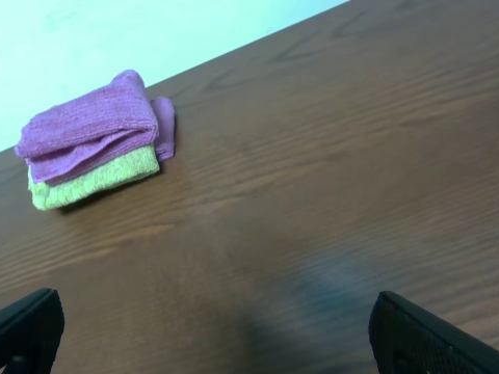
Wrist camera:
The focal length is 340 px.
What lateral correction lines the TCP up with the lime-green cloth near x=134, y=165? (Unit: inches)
3.4 inches left.

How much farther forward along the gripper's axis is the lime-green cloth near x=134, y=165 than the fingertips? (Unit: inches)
Approximately 10.8 inches.

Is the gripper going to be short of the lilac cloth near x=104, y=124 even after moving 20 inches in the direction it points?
No.

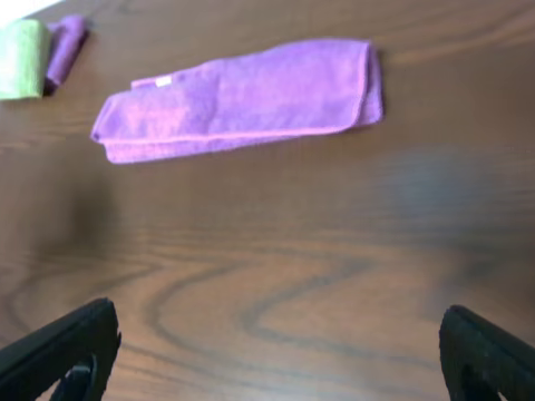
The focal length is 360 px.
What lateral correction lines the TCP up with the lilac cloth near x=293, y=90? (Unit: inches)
0.6 inches right.

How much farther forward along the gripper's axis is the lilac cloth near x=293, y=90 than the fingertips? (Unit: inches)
Approximately 10.9 inches.

